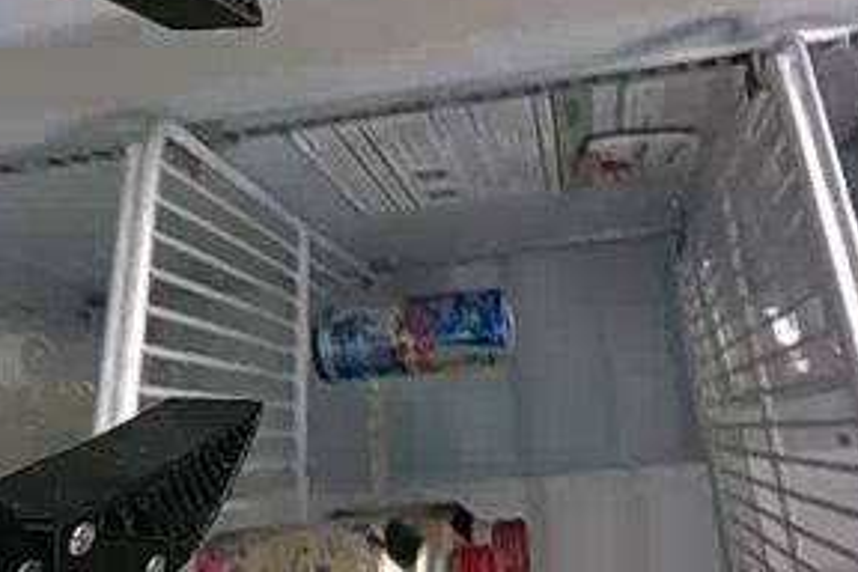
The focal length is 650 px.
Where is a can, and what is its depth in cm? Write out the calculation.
Location: (445, 332)
Edge pixels: (312, 347), (511, 325)
Apparent span = sqrt((511 - 312)^2 + (347 - 325)^2) = 200 px
Real span ≈ 13.2 cm
Depth = focal length * real span / apparent span = 650 * 13.2 / 200 = 42.9 cm
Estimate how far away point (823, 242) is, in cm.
23.3
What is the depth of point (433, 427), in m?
0.57
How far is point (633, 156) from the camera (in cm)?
39.0
